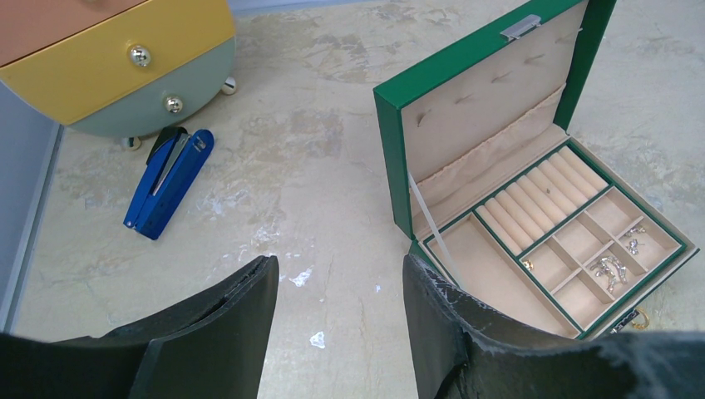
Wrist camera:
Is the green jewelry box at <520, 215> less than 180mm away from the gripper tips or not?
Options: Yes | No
No
